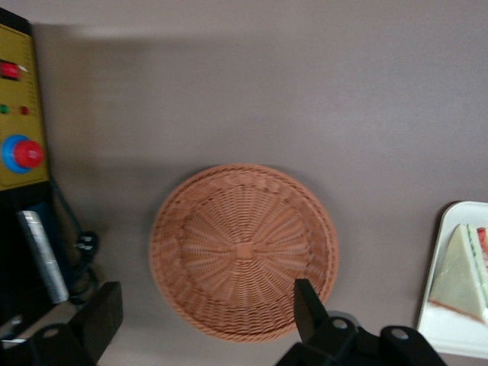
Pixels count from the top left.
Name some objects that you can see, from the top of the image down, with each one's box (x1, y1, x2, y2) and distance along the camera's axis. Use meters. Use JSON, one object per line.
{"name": "yellow control box", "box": [0, 24, 49, 191], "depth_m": 0.436}
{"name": "round wicker basket", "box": [149, 165, 339, 342], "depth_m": 0.498}
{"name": "white rectangular plate", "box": [418, 201, 488, 358], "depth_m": 0.502}
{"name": "sandwich", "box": [429, 225, 488, 325], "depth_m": 0.463}

